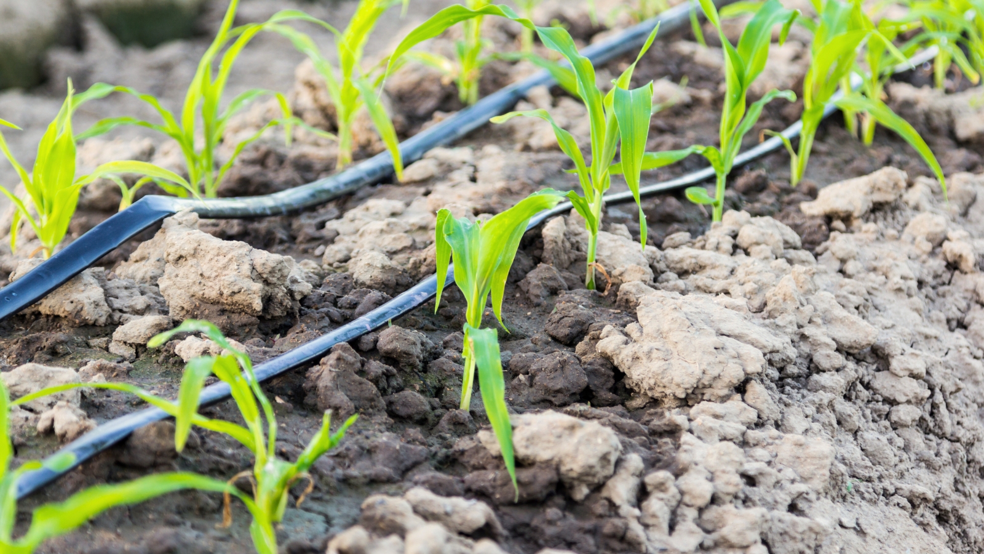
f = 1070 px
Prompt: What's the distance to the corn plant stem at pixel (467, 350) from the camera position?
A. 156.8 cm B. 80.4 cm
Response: B.

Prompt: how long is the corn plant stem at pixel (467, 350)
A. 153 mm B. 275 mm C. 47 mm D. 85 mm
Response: D.

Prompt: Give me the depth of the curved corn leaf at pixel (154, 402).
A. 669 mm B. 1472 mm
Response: A.

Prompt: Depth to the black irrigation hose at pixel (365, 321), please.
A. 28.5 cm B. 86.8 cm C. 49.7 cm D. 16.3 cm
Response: B.

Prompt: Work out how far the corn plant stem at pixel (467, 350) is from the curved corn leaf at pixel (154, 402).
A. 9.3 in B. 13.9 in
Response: A.

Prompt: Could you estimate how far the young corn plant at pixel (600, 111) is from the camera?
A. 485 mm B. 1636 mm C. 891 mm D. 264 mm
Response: C.

